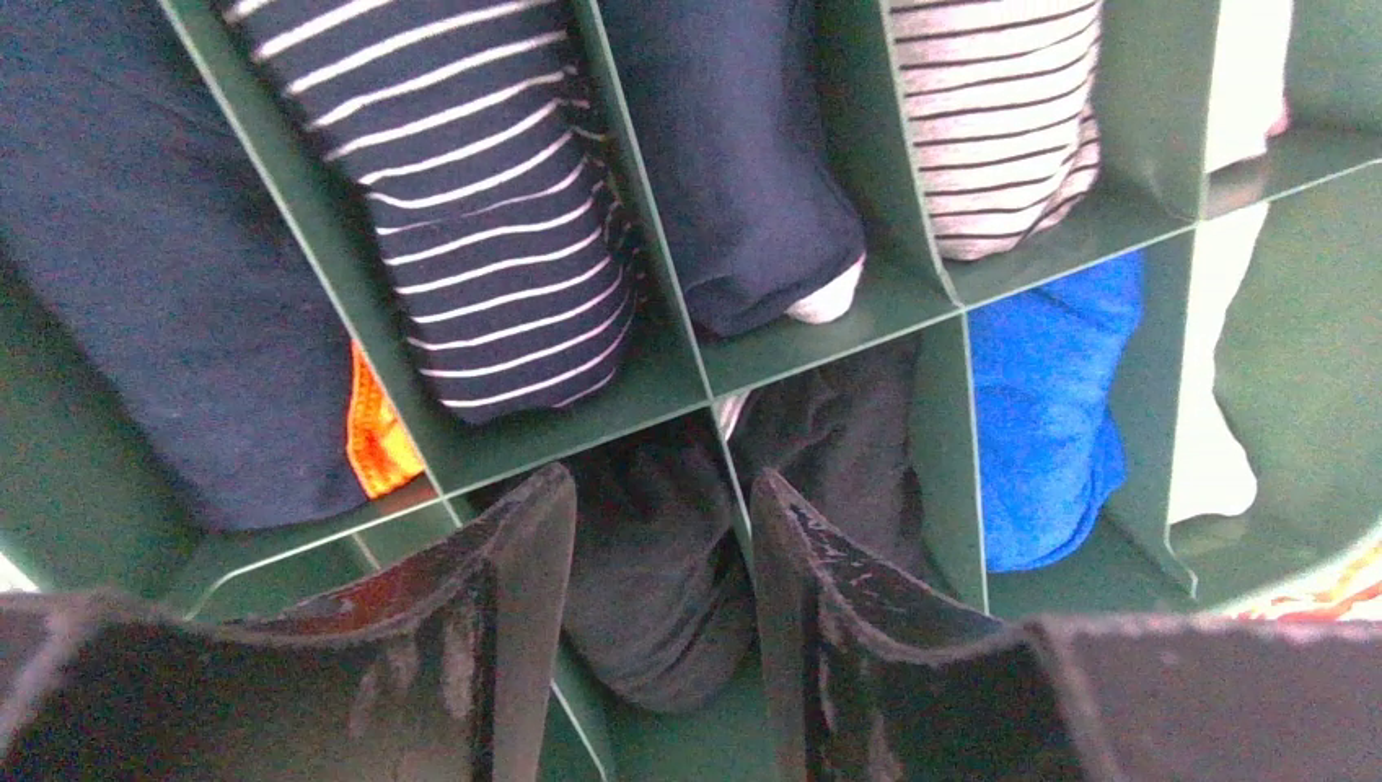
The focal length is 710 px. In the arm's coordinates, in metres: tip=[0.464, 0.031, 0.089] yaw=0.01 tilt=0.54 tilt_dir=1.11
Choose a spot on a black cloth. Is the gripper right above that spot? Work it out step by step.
Black cloth: pixel (150, 251)
Going straight down, the gripper lands at: (644, 443)
Error right in the picture ≈ -0.083 m
Error up in the picture ≈ 0.051 m
Picture right, in the arm's axes = (cos(yaw), sin(yaw)) = (cos(0.01), sin(0.01)) = (1.000, 0.010)
Picture up, in the arm's axes = (-sin(yaw), cos(yaw)) = (-0.010, 1.000)
Move = error right * picture right + error up * picture up = -0.083 * (1.000, 0.010) + 0.051 * (-0.010, 1.000) = (-0.084, 0.050) m
Target = tip + move = (0.464, 0.031) + (-0.084, 0.050) = (0.380, 0.081) m
Distance to move = sqrt((-0.084)^2 + 0.050^2) = 0.098 m
Lined up (within 0.02 m)? 0.098 >= 0.02, so no
